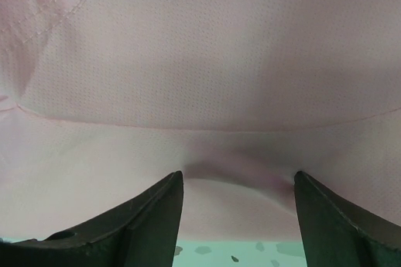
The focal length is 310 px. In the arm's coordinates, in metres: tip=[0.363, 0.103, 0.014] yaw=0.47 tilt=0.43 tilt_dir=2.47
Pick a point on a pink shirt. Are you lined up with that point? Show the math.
Pink shirt: at (235, 54)
Where the gripper would land: (241, 171)
Offset right in the image ≈ -0.001 m
Offset up in the image ≈ 0.059 m
Image right, in the arm's axes = (cos(yaw), sin(yaw)) = (cos(0.47), sin(0.47)) = (0.892, 0.453)
Image up, in the arm's axes = (-sin(yaw), cos(yaw)) = (-0.453, 0.892)
Move = offset right × image right + offset up × image up = -0.001 × (0.892, 0.453) + 0.059 × (-0.453, 0.892) = (-0.028, 0.052) m
New position = tip + move = (0.363, 0.103) + (-0.028, 0.052) = (0.335, 0.155) m
Length of the move = √((-0.028)² + 0.052²) = 0.059 m
Lined up (within 0.02 m)? 0.059 ≥ 0.02, so no
